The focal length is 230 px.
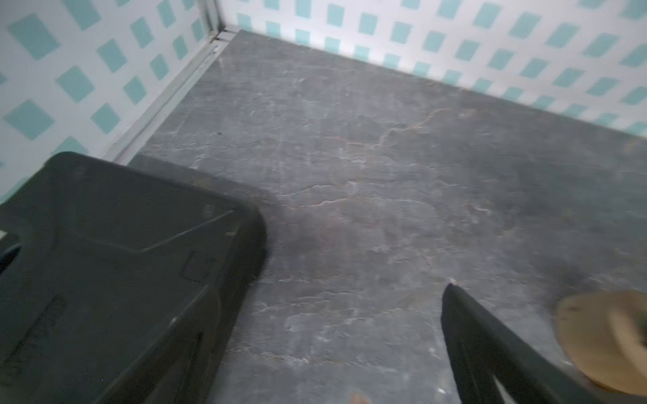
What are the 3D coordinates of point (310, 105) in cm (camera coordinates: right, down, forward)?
(-1.9, -14.0, 37.0)

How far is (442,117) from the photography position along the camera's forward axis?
0.387 metres

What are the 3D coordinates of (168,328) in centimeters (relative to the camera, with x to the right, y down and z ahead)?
(-5.1, 4.1, 7.5)

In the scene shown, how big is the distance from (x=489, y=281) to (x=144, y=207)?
1.091ft

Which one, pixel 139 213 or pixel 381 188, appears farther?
pixel 381 188

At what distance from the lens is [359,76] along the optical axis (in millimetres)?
430

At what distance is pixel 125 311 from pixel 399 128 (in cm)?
37.0

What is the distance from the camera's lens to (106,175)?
0.186 meters

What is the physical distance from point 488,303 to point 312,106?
335mm

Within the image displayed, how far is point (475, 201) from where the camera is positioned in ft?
0.973

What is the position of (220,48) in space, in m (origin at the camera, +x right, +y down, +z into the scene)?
(-0.194, -0.266, 0.434)

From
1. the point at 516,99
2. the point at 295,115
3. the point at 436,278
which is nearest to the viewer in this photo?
the point at 436,278

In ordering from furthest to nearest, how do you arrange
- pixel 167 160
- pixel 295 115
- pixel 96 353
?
pixel 295 115 → pixel 167 160 → pixel 96 353

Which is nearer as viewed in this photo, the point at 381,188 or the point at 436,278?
the point at 436,278

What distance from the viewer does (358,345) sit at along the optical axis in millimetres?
199

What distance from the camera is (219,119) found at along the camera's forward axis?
33.1cm

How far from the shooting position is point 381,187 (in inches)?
11.54

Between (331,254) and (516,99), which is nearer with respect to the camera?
(331,254)

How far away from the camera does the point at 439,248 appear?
25.6 cm

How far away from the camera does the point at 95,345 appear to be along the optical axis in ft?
0.421

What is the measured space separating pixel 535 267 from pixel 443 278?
116 mm

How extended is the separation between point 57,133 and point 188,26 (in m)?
0.288

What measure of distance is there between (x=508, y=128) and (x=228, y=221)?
1.527 feet
